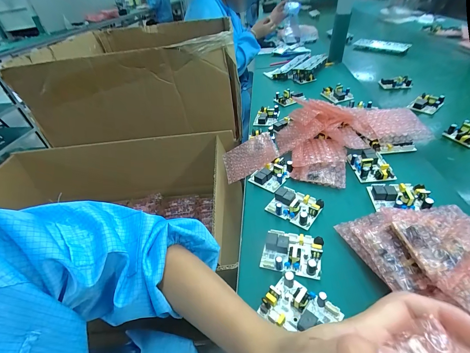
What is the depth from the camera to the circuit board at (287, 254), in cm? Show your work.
Edges: (263, 248), (320, 261)
Actual size across the line of sight ~ 8.4 cm
Size in the image = sqrt((320 - 263)**2 + (261 - 248)**2) = 58 px
Focal length ~ 240 px
Distance = focal length * actual size / size in the image = 240 * 8.4 / 58 = 34.8 cm
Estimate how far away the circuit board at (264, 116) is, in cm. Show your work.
Edges: (253, 125), (278, 105)
Actual size across the line of sight ~ 8.9 cm
Size in the image = sqrt((278 - 253)**2 + (125 - 105)**2) = 32 px
Distance = focal length * actual size / size in the image = 240 * 8.9 / 32 = 66.8 cm
